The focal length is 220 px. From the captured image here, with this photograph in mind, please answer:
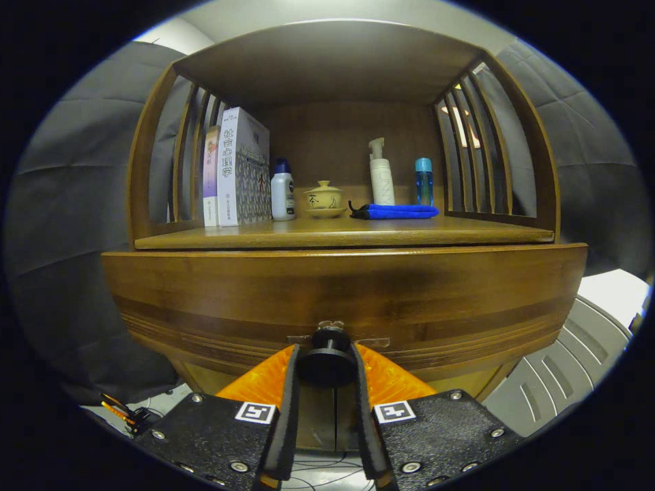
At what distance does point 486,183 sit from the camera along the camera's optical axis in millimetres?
307

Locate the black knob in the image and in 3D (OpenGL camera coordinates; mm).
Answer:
(326, 361), at (0, -81, -119)

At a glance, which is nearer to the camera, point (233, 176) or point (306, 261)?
point (306, 261)

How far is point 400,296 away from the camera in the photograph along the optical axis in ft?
0.52

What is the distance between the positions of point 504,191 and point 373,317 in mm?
309

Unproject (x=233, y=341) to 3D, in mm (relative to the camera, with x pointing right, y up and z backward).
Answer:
(-82, -96, -165)

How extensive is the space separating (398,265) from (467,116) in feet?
1.37

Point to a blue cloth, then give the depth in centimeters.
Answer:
(398, 213), 35.4 centimeters

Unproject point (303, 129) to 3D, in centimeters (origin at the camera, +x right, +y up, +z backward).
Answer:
(-6.0, 33.9, -49.7)

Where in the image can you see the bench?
(346, 235)

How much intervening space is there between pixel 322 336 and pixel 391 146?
51.9 centimetres

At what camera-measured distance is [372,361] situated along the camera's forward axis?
0.12m

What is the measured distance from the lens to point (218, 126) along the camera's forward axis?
348 millimetres

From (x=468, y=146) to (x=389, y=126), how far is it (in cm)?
22.5

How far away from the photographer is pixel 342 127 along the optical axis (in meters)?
0.49

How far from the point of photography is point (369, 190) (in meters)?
0.51

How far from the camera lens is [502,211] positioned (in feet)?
0.90

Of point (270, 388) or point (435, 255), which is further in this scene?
point (435, 255)

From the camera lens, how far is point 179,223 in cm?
31.4

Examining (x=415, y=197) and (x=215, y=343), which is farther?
(x=415, y=197)
